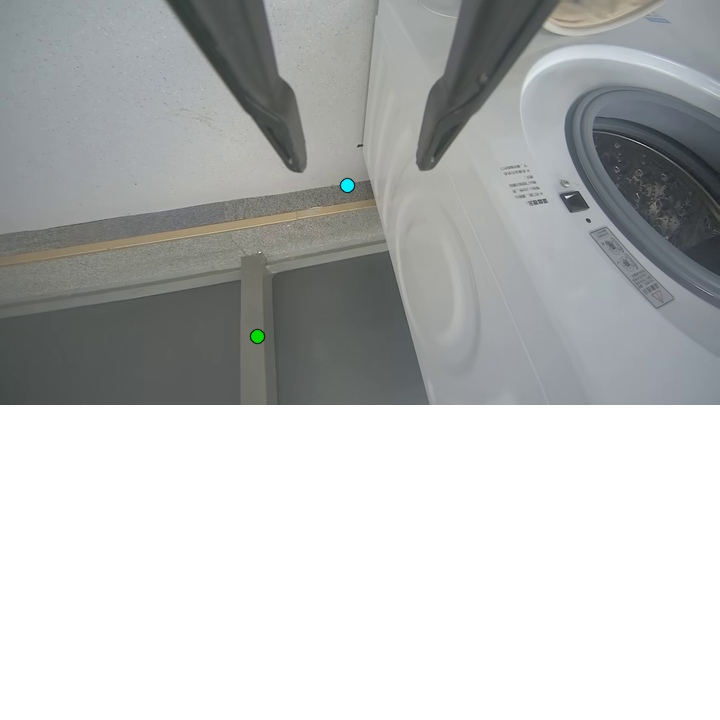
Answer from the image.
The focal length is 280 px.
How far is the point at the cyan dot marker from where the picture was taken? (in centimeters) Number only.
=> 107.8
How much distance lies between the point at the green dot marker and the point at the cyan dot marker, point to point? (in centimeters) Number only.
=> 63.9
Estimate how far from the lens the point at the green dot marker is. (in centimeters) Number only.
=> 98.8
